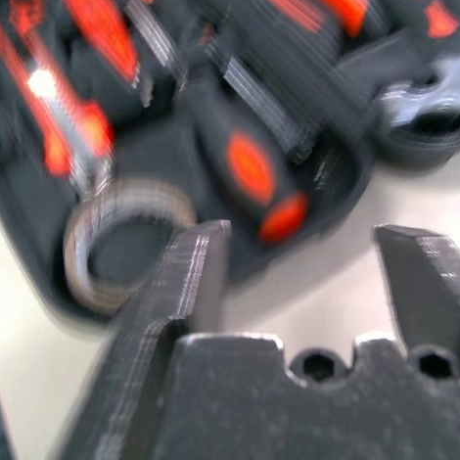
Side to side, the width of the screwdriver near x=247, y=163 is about 31 mm.
